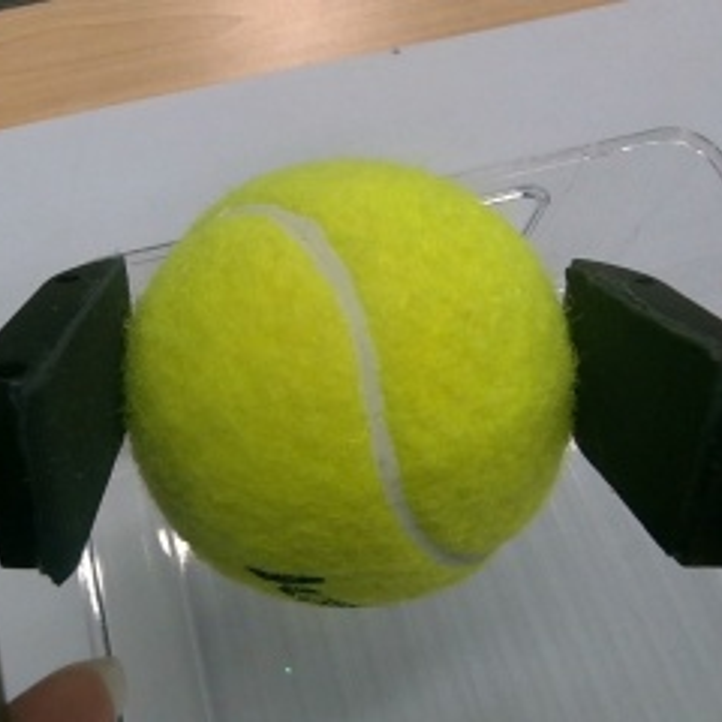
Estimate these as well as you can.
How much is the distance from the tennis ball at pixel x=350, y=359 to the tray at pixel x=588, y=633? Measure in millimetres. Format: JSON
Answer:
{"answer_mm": 154}
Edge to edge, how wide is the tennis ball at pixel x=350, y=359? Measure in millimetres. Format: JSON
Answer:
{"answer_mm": 54}
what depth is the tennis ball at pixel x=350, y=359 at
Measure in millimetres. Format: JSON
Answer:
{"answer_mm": 64}
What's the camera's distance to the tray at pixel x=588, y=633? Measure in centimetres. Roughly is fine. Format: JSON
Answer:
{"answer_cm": 18}
